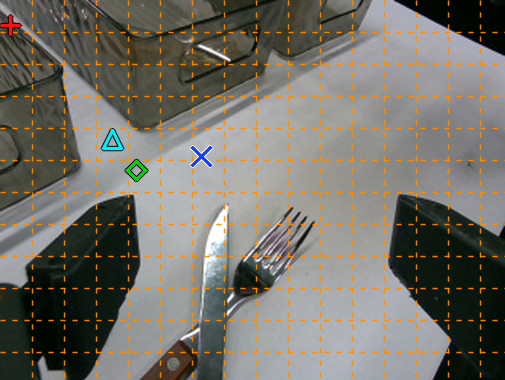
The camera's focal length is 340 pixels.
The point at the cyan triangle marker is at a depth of 246 mm.
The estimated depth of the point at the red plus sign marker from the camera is 185 mm.
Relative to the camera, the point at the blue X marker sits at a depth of 256 mm.
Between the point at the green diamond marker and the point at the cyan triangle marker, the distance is 33 mm.
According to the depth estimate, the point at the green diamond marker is 235 mm from the camera.
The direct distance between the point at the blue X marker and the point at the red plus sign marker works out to 138 mm.
